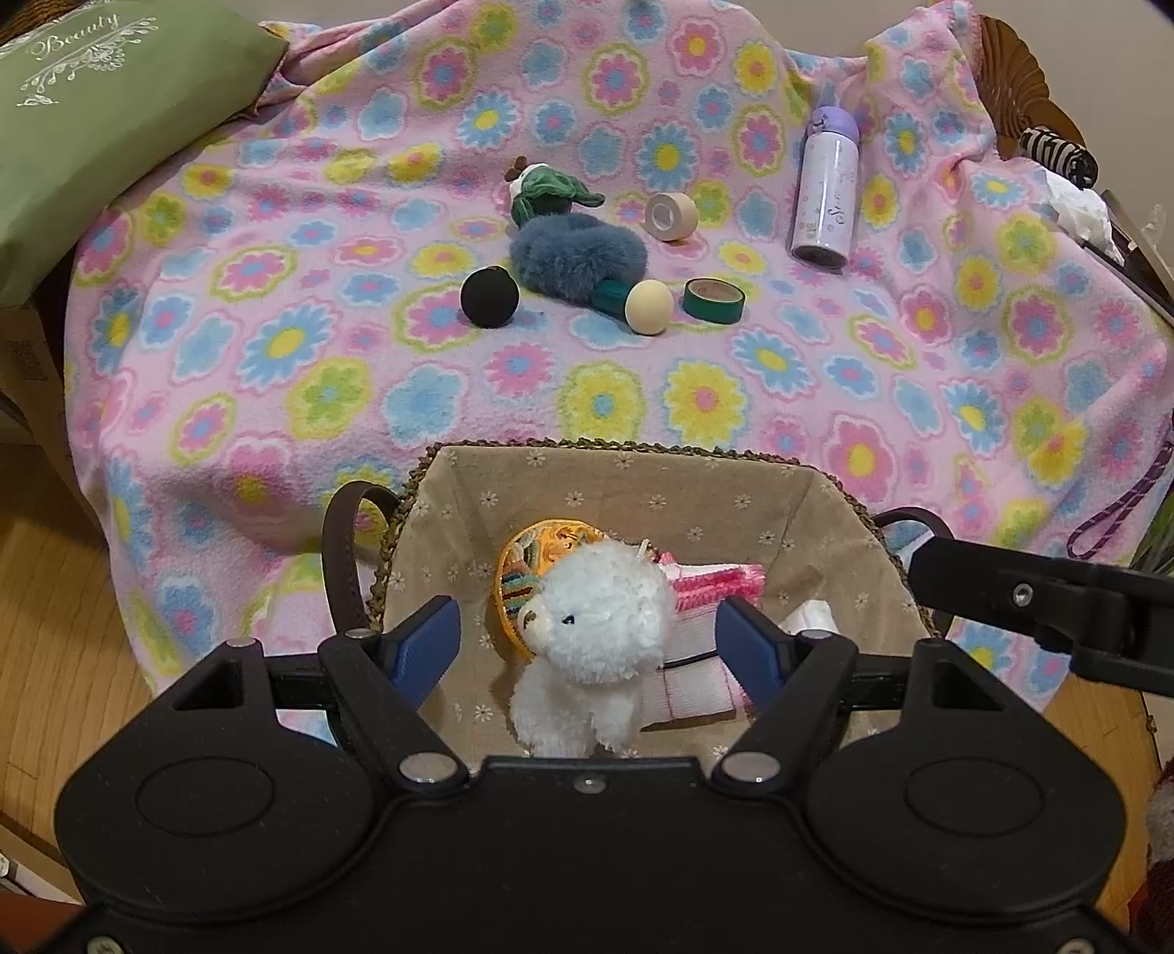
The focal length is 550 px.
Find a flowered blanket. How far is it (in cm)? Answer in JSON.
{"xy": [367, 368], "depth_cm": 30.3}
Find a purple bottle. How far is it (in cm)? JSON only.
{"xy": [825, 199], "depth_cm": 47.6}
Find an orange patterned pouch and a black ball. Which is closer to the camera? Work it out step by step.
Orange patterned pouch: at (524, 566), depth ≈ 26.4 cm
Black ball: at (489, 296), depth ≈ 33.4 cm
Comparison: 26.4 < 33.4
Closer to the camera: orange patterned pouch
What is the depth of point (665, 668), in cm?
22.9
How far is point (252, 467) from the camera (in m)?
0.260
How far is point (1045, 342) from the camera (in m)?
0.322
